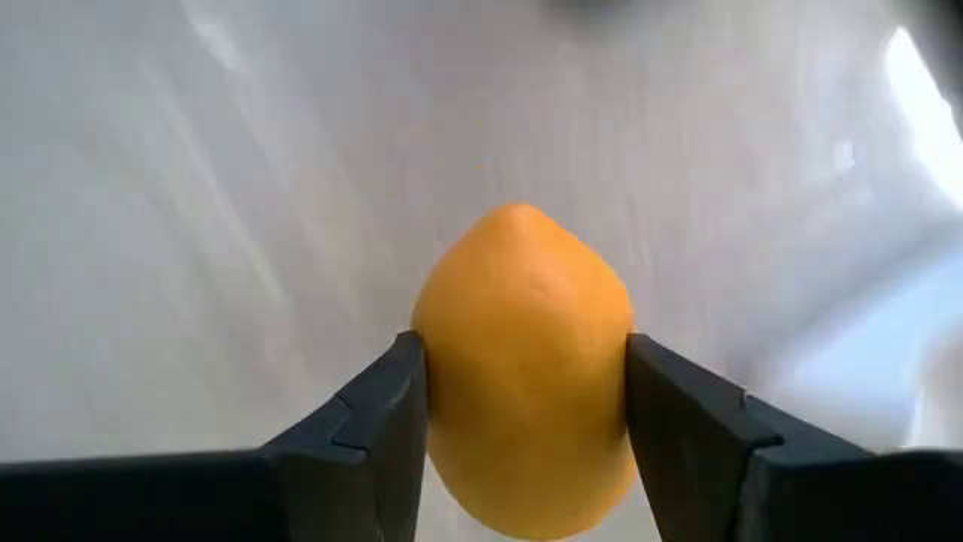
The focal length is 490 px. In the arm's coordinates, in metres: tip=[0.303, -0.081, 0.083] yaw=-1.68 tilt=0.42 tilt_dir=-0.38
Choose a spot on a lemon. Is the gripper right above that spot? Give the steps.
Lemon: pixel (524, 369)
Where the gripper would land: (537, 354)
Error right in the picture ~ -0.006 m
Error up in the picture ~ -0.001 m
Picture right, in the arm's axes = (cos(yaw), sin(yaw)) = (cos(-1.68), sin(-1.68)) = (-0.109, -0.994)
Picture up, in the arm's axes = (-sin(yaw), cos(yaw)) = (0.994, -0.109)
Move = error right * picture right + error up * picture up = -0.006 * (-0.109, -0.994) + (-0.001) * (0.994, -0.109) = (0.000, 0.006) m
New position = tip + move = (0.303, -0.081) + (0.000, 0.006) = (0.303, -0.075) m
Length of the move = sqrt(0.000**2 + 0.006**2) = 0.006 m
Lined up (within 0.02 m)? 0.006 < 0.02, so yes
